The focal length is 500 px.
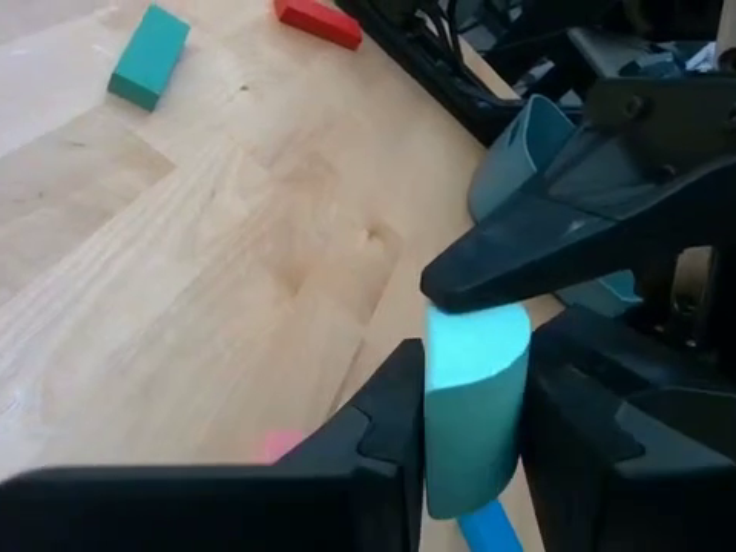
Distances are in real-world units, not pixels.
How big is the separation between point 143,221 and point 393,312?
15.3cm

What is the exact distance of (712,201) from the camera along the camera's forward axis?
0.09 m

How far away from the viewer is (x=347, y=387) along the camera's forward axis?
276 millimetres

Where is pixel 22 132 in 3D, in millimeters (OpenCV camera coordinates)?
(-159, -66, 244)

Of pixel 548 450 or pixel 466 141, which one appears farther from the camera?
pixel 466 141

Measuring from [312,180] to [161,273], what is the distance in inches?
5.00

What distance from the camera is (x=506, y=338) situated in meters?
0.08

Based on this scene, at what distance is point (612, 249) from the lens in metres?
0.09

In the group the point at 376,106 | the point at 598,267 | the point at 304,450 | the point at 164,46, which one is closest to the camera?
the point at 304,450

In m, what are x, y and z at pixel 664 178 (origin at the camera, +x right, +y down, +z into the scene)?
(0.064, -0.021, 0.102)

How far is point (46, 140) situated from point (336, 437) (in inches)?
9.86

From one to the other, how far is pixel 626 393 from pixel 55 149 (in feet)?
0.87

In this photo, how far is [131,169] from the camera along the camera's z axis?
26.7 centimetres

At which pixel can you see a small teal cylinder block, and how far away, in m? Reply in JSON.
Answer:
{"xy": [471, 404], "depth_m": 0.075}

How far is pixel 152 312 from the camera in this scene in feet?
0.78

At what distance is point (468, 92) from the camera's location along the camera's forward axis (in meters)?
0.49

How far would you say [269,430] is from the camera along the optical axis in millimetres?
240

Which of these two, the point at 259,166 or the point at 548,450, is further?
the point at 259,166
